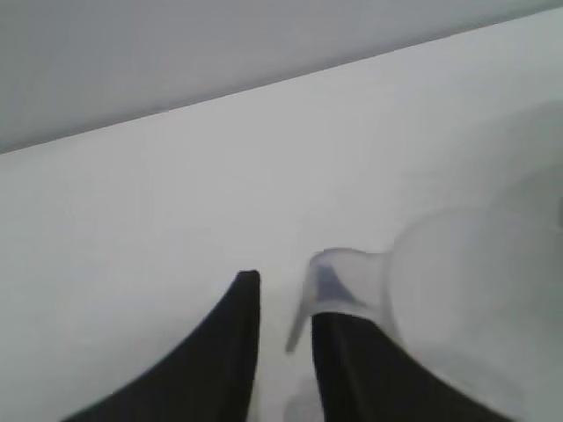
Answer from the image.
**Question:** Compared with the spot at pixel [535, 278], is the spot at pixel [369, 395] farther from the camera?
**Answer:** Nope.

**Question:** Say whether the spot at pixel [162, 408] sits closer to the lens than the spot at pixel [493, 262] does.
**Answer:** Yep.

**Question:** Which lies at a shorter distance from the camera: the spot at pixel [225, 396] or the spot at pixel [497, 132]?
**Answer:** The spot at pixel [225, 396] is in front.

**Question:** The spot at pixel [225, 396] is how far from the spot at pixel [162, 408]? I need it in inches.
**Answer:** Around 0.4 inches, point to point.

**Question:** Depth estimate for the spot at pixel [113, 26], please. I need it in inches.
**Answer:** 14.9 inches, roughly.

